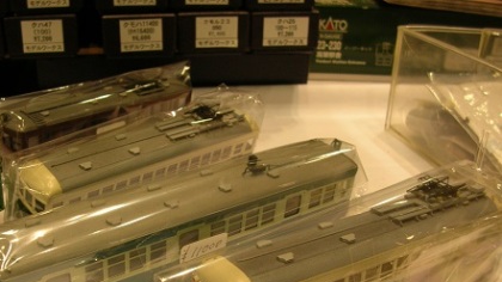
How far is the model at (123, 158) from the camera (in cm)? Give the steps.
Edge pixels: (13, 192), (260, 116)
Physical size ~ 14.3 cm
Size in pixels = sqrt((260 - 13)**2 + (192 - 116)**2) = 258 px
Focal length ~ 600 px
Distance from the camera = focal length * physical size / size in pixels = 600 * 14.3 / 258 = 33.3 cm
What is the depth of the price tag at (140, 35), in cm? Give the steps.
Edge pixels: (119, 35), (163, 35)
Physical size ~ 4.1 cm
Size in pixels = 163 - 119 = 44 px
Distance from the camera = focal length * physical size / size in pixels = 600 * 4.1 / 44 = 55.9 cm
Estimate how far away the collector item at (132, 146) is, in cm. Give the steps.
Edge pixels: (6, 190), (262, 110)
Physical size ~ 14.8 cm
Size in pixels = sqrt((262 - 6)**2 + (190 - 110)**2) = 268 px
Distance from the camera = focal length * physical size / size in pixels = 600 * 14.8 / 268 = 33.1 cm
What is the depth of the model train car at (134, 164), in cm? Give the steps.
Edge pixels: (12, 197), (260, 115)
Physical size ~ 14.5 cm
Size in pixels = sqrt((260 - 12)**2 + (197 - 115)**2) = 261 px
Distance from the camera = focal length * physical size / size in pixels = 600 * 14.5 / 261 = 33.3 cm
